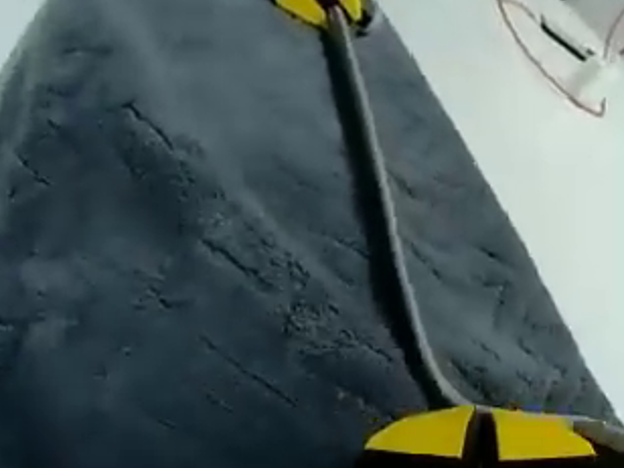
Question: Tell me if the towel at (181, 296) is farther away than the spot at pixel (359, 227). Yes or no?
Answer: No.

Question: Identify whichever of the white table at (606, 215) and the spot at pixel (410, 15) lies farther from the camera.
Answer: The spot at pixel (410, 15).

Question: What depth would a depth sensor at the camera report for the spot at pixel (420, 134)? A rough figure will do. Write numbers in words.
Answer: Twenty-two centimetres.

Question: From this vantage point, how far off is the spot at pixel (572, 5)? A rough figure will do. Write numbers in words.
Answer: Two hundred four centimetres.

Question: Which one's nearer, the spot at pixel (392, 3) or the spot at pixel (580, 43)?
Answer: The spot at pixel (392, 3).

